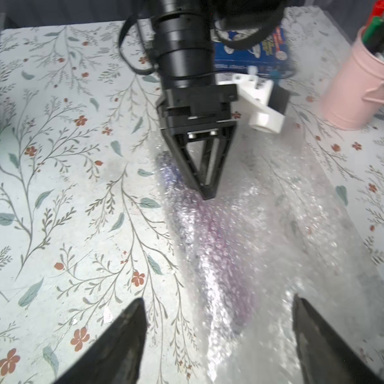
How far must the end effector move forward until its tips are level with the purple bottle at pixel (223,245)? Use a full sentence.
The approach depth from the fingertips to the purple bottle at pixel (223,245) is about 6.1 inches.
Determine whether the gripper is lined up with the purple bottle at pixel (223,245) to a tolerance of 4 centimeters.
no
